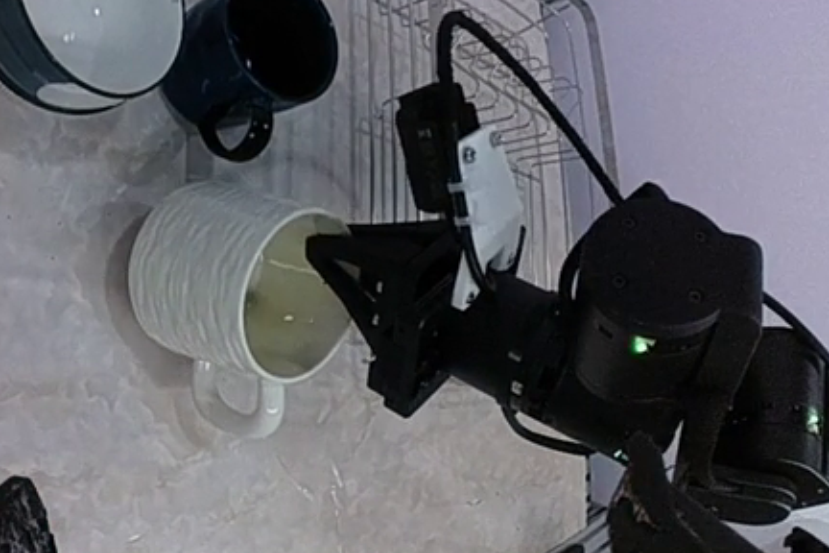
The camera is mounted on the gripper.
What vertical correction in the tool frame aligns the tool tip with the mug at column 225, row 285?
Down: 94 millimeters.
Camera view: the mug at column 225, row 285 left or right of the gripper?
Left.
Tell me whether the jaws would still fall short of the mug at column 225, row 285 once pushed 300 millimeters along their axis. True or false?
False.
